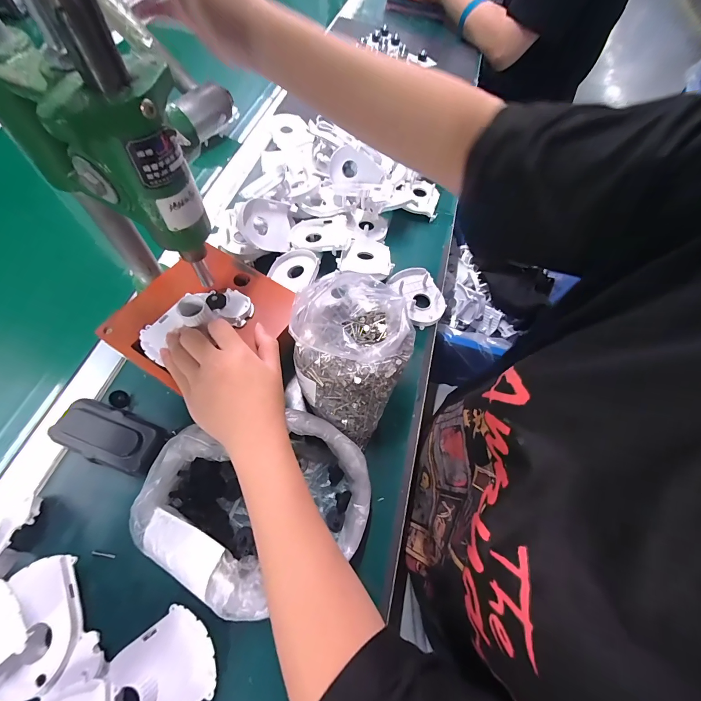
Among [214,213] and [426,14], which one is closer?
[214,213]

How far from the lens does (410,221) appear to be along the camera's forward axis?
540mm

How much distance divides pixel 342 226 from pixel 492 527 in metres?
0.407

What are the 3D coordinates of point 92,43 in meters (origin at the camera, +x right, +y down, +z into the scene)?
(-0.121, -0.144, 0.152)

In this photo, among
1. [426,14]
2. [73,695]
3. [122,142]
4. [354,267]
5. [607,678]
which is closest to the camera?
[607,678]

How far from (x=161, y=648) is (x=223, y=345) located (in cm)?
24.9

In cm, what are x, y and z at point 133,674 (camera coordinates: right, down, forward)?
(-17.0, 25.3, 25.4)

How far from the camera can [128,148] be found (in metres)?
0.179

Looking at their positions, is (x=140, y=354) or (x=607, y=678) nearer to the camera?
(x=607, y=678)

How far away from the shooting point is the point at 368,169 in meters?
0.496

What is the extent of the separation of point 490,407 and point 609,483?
0.084m

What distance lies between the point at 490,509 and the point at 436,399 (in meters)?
0.418

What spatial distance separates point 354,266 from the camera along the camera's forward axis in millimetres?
431

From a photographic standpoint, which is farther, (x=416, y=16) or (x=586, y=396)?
(x=416, y=16)

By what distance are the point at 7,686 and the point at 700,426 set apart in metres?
0.467

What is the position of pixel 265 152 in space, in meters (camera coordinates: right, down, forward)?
(-0.137, -0.319, 0.524)

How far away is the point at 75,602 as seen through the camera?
258 millimetres

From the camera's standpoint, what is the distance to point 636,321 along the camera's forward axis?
0.194 m

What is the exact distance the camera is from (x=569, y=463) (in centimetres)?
19.1

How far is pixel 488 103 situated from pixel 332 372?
0.271 metres

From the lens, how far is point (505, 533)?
0.203m

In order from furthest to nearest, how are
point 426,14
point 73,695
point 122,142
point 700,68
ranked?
1. point 700,68
2. point 426,14
3. point 73,695
4. point 122,142

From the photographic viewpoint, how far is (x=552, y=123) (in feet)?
0.760
